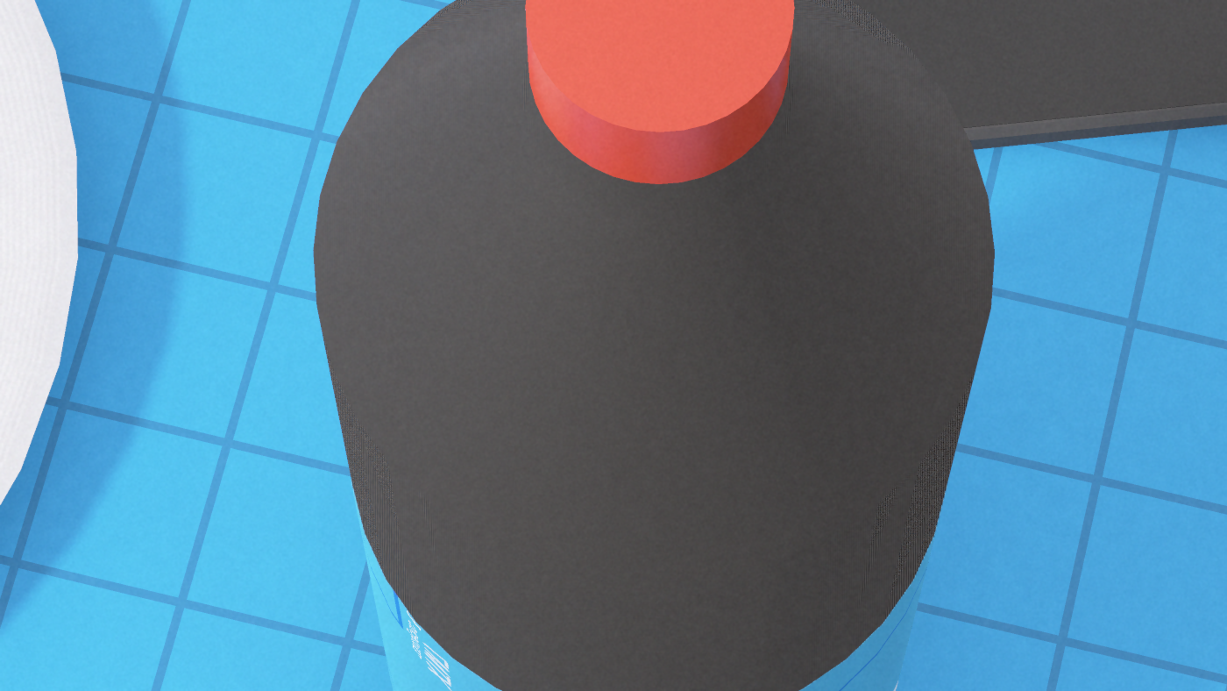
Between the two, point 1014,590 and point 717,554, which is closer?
point 717,554

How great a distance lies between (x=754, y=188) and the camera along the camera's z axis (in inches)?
19.43

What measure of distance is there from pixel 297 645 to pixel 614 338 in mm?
277

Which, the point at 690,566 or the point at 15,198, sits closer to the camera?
the point at 690,566

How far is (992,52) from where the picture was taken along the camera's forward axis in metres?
0.799

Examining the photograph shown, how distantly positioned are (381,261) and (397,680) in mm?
168

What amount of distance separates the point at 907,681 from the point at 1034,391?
61 millimetres

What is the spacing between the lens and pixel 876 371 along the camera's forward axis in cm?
52.4

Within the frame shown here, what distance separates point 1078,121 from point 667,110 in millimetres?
337

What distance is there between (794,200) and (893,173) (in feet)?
0.082

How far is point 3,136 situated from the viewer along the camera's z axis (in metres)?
0.783

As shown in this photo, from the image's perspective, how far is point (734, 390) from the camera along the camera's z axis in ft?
1.680

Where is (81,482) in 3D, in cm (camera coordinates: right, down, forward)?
(-9.8, 2.5, 78.0)

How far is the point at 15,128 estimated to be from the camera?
78.2 centimetres

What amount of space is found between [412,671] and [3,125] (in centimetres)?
18.0

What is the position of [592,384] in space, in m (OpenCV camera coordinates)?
(-0.002, 0.005, 0.511)

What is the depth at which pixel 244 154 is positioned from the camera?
2.629ft

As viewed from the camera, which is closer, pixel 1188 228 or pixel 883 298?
pixel 883 298

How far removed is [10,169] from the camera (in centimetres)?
78.1

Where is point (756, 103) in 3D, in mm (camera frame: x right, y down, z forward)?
(16, -27, 472)

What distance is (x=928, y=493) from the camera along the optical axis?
56.6 cm
